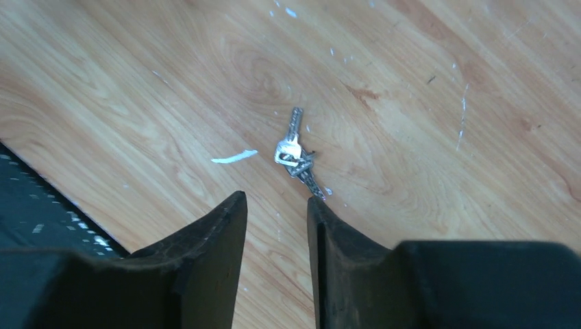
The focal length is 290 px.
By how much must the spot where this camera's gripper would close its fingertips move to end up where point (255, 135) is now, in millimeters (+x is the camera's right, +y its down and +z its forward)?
(-17, -37, 59)

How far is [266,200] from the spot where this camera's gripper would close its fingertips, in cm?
6.5

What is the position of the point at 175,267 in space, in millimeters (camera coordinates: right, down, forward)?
(-23, 22, 61)

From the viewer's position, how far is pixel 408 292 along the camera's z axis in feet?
0.109

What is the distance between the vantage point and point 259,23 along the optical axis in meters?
0.200

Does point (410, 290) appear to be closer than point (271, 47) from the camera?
Yes

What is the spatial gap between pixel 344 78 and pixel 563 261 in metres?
0.181

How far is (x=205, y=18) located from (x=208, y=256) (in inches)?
6.94

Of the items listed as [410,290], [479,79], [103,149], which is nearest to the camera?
[410,290]

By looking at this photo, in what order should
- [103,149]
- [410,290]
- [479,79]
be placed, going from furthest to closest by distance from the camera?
[103,149] > [479,79] > [410,290]

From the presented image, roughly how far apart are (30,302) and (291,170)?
178 mm

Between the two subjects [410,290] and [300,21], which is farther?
[300,21]

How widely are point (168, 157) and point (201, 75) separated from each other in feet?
0.211

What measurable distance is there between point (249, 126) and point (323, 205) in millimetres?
105

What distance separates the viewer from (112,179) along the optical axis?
0.716ft

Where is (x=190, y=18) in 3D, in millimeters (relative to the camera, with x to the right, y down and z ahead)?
(-67, -100, 203)

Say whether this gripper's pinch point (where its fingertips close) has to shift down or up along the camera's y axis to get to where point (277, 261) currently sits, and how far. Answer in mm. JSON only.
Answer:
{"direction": "down", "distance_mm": 55}

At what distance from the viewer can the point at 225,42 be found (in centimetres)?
20.3

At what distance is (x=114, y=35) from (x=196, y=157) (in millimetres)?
104

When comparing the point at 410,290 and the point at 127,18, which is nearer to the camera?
the point at 410,290

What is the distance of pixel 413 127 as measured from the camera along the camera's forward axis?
20.1cm

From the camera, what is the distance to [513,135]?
0.649 ft

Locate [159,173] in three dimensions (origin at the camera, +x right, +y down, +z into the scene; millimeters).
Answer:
(-94, 8, 215)

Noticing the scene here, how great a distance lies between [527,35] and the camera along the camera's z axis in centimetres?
19.1

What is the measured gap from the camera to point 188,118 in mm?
210

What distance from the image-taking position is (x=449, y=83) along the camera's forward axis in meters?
0.197

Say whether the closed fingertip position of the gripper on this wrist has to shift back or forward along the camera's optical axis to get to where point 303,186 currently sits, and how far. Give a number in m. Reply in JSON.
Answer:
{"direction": "forward", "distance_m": 0.061}
